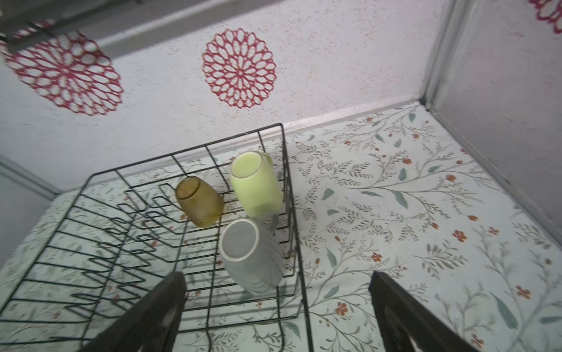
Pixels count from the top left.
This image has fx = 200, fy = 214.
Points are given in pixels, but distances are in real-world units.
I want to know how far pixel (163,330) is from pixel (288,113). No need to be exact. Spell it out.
five hundred twenty-one millimetres
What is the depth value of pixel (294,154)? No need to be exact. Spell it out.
four hundred ninety millimetres
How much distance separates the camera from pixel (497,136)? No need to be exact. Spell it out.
three hundred eighty-four millimetres
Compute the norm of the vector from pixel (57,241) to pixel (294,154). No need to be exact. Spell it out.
six hundred forty-nine millimetres
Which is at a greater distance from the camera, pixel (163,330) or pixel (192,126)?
pixel (192,126)
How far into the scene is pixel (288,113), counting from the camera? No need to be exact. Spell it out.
five hundred fifty-one millimetres
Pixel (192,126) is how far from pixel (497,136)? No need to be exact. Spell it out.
six hundred ninety-seven millimetres
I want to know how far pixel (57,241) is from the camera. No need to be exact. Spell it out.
five hundred nine millimetres
